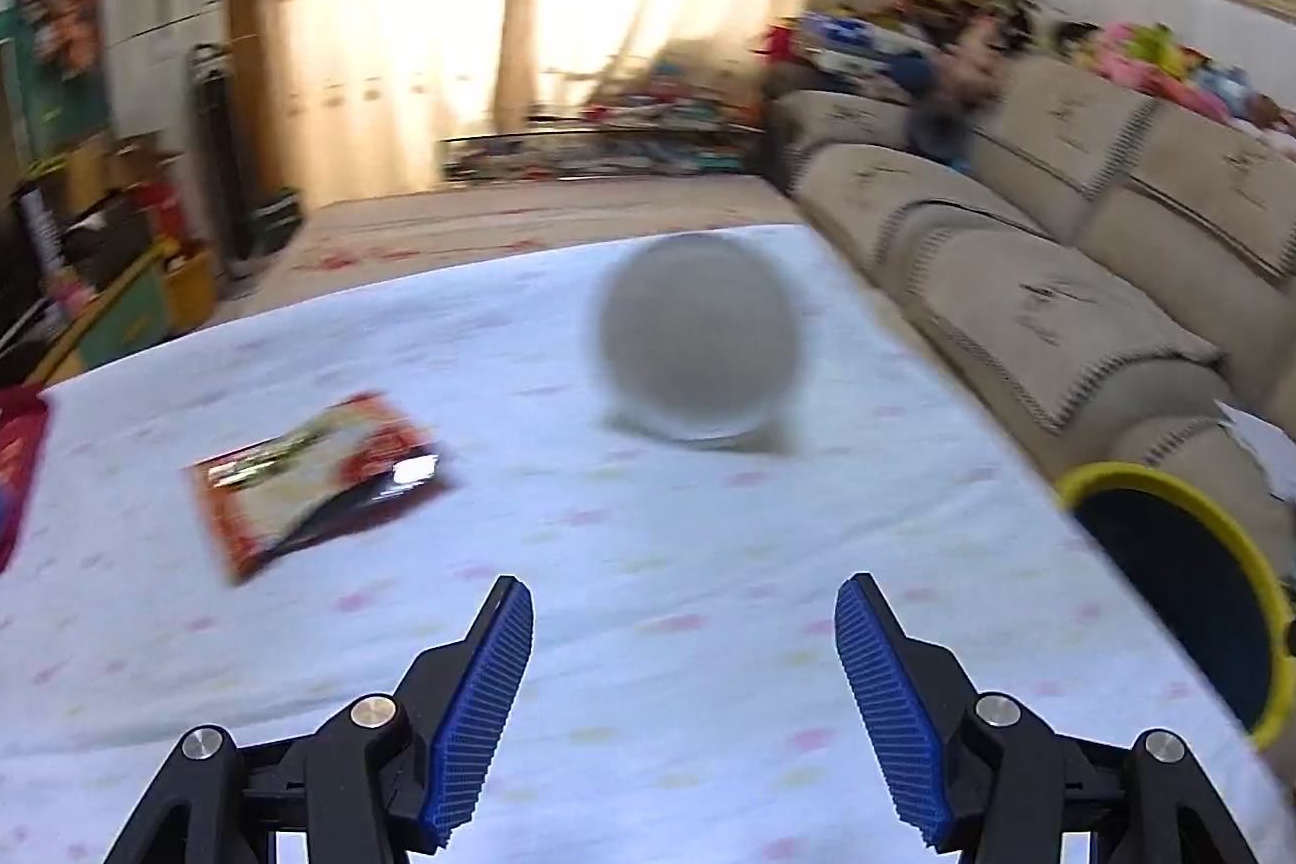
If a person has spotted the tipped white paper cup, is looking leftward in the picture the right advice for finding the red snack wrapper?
yes
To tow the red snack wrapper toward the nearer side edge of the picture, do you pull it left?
yes
